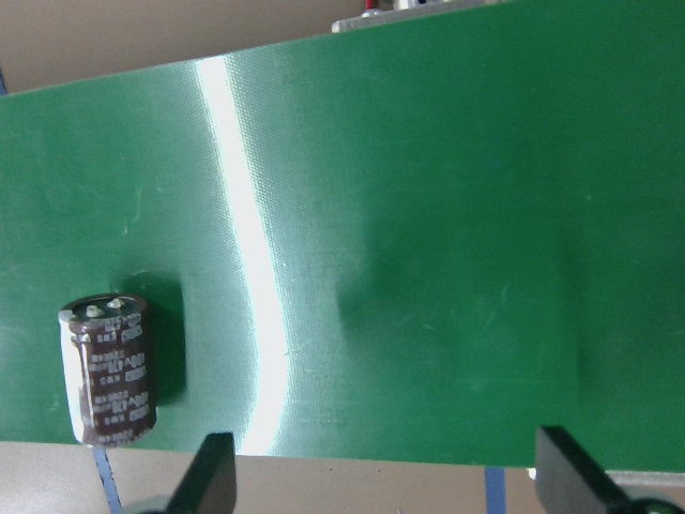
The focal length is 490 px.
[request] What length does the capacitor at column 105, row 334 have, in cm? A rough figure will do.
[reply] 6 centimetres
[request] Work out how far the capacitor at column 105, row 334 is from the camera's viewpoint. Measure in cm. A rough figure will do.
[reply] 18 centimetres
